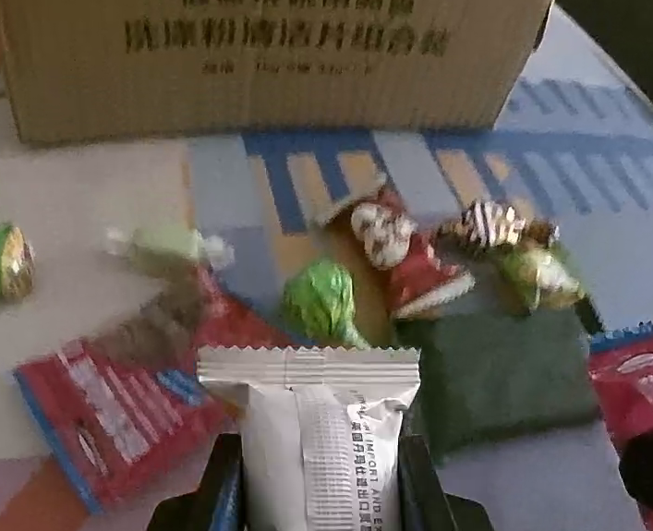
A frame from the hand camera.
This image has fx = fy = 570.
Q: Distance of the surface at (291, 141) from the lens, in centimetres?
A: 25.3 cm
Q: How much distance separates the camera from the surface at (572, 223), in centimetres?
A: 25.2 cm
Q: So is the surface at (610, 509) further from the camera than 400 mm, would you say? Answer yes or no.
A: no
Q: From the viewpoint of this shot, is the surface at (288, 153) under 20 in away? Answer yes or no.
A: yes
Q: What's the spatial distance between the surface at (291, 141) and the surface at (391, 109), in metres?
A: 0.048 m
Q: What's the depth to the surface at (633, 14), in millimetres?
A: 640 mm
